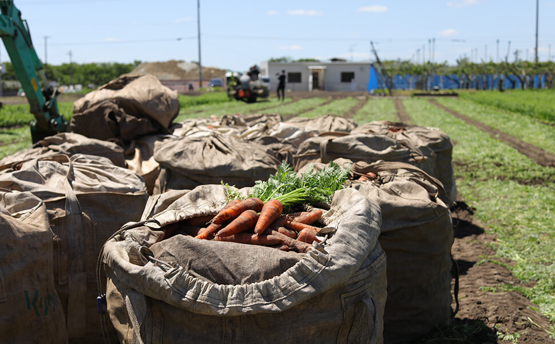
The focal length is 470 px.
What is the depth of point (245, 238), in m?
2.336
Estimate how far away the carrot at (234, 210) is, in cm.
252.3
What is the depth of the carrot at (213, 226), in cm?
242.0
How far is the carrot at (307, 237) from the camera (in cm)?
232.0
